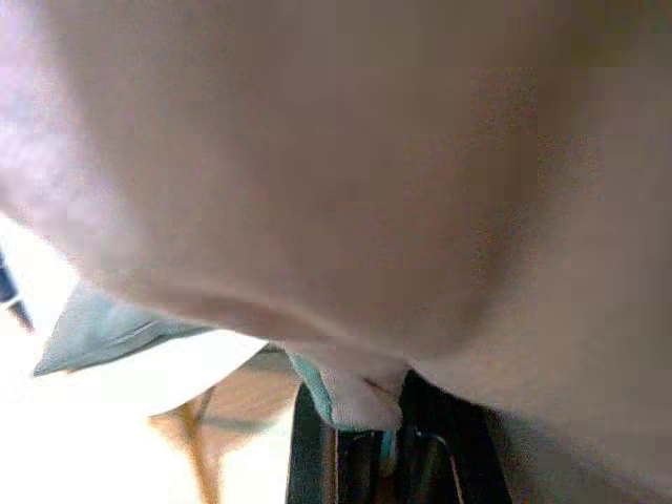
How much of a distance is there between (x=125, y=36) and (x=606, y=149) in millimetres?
56

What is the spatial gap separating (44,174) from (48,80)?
0.043ft

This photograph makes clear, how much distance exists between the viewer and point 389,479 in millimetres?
69

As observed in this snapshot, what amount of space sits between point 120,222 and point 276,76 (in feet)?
0.095

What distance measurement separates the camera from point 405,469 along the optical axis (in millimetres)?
68

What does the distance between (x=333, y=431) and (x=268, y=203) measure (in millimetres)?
39

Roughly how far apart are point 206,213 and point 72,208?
0.020 meters

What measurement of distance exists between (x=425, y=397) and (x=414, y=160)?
0.039m

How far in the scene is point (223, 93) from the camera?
1.93 inches

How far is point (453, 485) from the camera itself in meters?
0.064

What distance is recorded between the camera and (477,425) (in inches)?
2.71

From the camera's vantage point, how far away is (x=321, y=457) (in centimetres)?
6.6

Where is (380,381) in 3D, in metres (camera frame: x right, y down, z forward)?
(0.007, 0.021, 0.065)

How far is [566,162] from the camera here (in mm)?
52

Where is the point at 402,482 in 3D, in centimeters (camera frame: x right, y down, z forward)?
(1.0, 3.8, 6.8)

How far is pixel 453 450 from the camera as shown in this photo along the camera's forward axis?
66mm

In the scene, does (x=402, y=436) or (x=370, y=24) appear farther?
(x=402, y=436)

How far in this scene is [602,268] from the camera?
0.054 m

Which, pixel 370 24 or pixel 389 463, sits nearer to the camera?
pixel 370 24

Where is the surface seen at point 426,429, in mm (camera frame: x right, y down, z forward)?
(14, 29, 68)
